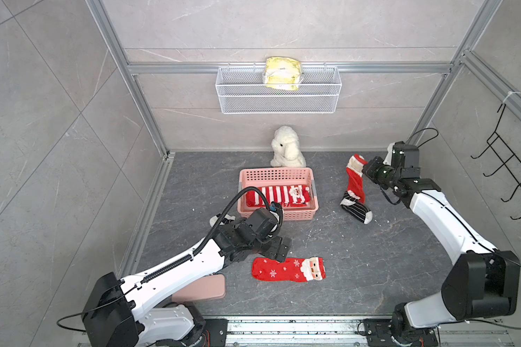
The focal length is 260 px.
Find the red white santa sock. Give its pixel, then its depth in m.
(284, 194), 1.022 m
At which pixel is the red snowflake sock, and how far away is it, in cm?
(298, 270), 85.8 cm
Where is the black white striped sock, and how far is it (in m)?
(214, 220), 0.985 m
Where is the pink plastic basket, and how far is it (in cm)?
(248, 177), 107.7 cm
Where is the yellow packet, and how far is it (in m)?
(281, 73), 0.876 m
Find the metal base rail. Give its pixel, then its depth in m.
(492, 345), 0.741 m
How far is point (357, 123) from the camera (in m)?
1.151
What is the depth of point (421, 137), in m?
1.181
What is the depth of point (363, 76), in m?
0.976
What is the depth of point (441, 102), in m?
1.033
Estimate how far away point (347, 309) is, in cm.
80.0
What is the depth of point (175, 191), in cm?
109.4
